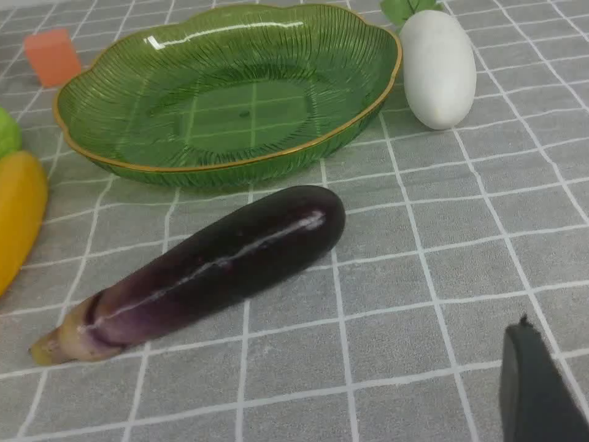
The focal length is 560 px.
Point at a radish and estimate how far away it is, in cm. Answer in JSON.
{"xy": [438, 63], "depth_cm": 37.7}
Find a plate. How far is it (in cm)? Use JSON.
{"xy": [226, 96], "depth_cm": 46.7}
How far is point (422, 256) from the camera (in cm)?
30.8
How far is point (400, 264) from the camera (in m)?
0.305
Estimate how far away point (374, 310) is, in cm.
28.2
